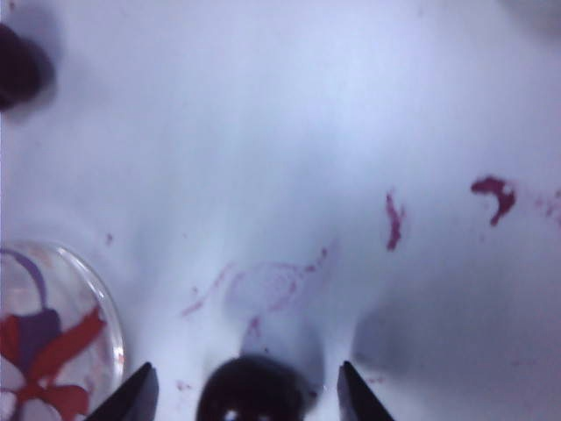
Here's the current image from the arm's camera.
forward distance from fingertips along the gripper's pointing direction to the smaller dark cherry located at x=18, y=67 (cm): 6.7
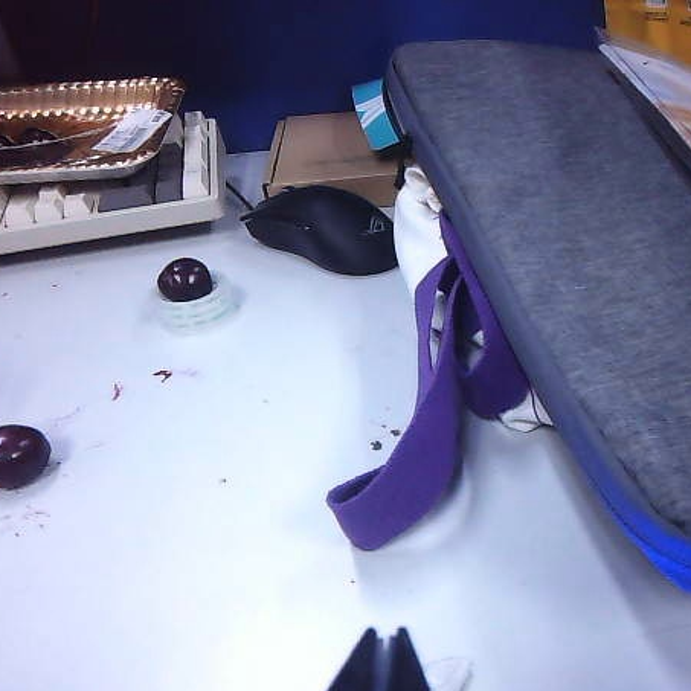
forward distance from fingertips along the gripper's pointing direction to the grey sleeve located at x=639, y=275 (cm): 21.3
